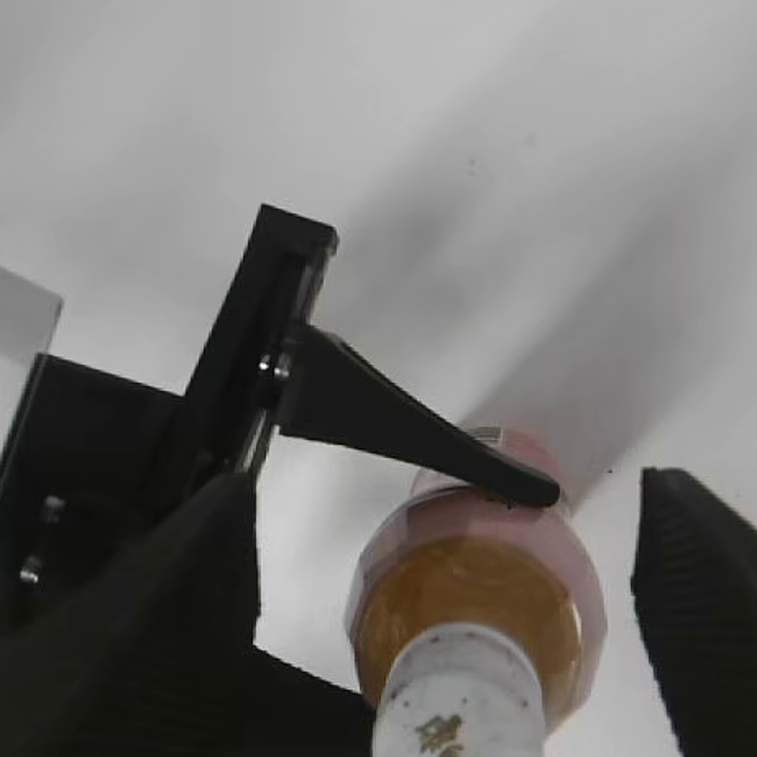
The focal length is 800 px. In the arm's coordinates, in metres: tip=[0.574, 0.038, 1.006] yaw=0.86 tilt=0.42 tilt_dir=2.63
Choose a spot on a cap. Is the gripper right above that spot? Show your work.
Cap: at (462, 723)
Going straight down, the gripper lands at: (473, 461)
Error right in the image ≈ 0.000 m
Error up in the image ≈ -0.043 m
Image right, in the arm's axes = (cos(yaw), sin(yaw)) = (cos(0.86), sin(0.86)) = (0.652, 0.758)
Image up, in the arm's axes = (-sin(yaw), cos(yaw)) = (-0.758, 0.652)
Move = error right × image right + error up × image up = 0.000 × (0.652, 0.758) + (-0.043) × (-0.758, 0.652) = (0.033, -0.028) m
New position = tip + move = (0.574, 0.038) + (0.033, -0.028) = (0.607, 0.010) m
Length of the move = √(0.033² + (-0.028)²) = 0.043 m
Lined up (within 0.02 m)? 0.043 ≥ 0.02, so no
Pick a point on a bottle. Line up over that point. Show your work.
Bottle: at (478, 593)
Going straight down, the gripper lands at: (473, 461)
Error right in the image ≈ 0.001 m
Error up in the image ≈ -0.027 m
Image right, in the arm's axes = (cos(yaw), sin(yaw)) = (cos(0.86), sin(0.86)) = (0.652, 0.758)
Image up, in the arm's axes = (-sin(yaw), cos(yaw)) = (-0.758, 0.652)
Move = error right × image right + error up × image up = 0.001 × (0.652, 0.758) + (-0.027) × (-0.758, 0.652) = (0.021, -0.017) m
New position = tip + move = (0.574, 0.038) + (0.021, -0.017) = (0.595, 0.021) m
Length of the move = √(0.021² + (-0.017)²) = 0.027 m
Already lined up (within 0.02 m)? 0.027 ≥ 0.02, so no
